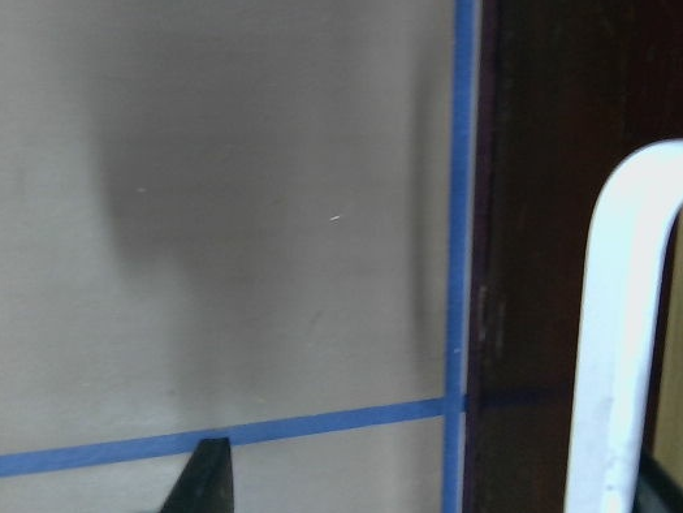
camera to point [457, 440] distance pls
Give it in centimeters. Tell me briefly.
Approximately 31.2 centimeters.
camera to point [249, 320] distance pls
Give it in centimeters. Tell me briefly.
Approximately 27.4 centimeters.
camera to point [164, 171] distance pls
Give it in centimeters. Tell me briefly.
Approximately 24.9 centimeters.
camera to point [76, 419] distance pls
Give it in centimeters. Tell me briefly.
Approximately 26.5 centimeters.
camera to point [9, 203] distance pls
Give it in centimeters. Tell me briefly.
Approximately 23.8 centimeters.
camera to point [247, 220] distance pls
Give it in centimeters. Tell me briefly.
Approximately 26.3 centimeters.
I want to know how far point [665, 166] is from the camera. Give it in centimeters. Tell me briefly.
Close to 13.3 centimeters.
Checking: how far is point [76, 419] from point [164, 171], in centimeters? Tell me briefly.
Around 11.4 centimeters, point to point.
